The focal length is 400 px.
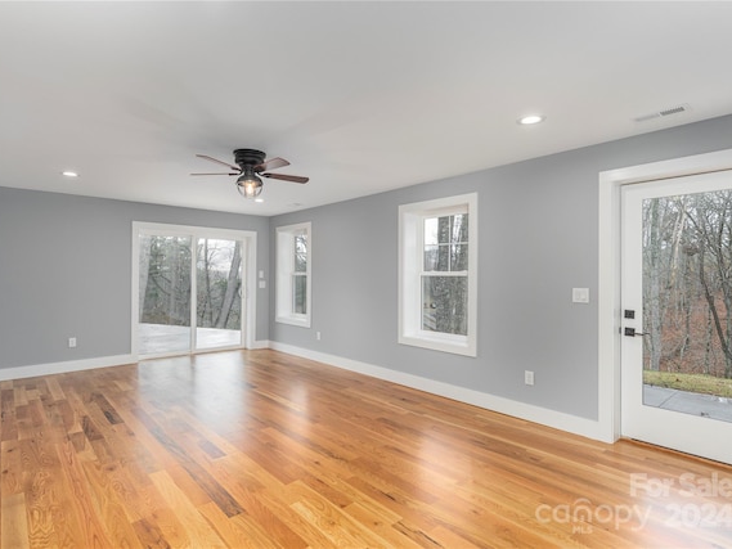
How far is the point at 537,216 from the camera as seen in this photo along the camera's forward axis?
12.3ft

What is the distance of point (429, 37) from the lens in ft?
6.04

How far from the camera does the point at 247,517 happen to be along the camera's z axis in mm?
2177

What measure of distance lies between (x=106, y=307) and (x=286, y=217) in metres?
3.07

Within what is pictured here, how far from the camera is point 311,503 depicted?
2.33 meters

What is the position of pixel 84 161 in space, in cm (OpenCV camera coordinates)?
(-273, -109, 375)

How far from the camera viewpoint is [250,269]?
7.15 meters

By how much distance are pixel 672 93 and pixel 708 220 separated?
42.7 inches

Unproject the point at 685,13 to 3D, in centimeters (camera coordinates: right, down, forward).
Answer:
(132, -109, 171)

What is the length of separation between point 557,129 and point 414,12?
1.84 metres

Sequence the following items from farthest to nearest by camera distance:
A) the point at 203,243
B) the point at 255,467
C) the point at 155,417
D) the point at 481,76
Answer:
the point at 203,243 > the point at 155,417 > the point at 255,467 > the point at 481,76

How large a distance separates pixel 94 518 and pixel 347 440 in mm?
1737

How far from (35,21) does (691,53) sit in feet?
9.93

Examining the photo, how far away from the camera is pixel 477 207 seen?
4208 millimetres

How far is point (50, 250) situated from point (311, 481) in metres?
4.96

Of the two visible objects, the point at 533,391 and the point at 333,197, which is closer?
the point at 533,391

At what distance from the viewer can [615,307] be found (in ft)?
10.9

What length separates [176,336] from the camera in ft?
21.0

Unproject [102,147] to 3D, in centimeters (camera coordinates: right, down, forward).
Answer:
(-227, -109, 333)

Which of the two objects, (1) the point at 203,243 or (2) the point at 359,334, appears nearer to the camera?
(2) the point at 359,334

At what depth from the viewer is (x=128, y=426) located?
11.2ft

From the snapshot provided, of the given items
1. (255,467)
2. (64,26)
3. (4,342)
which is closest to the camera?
(64,26)
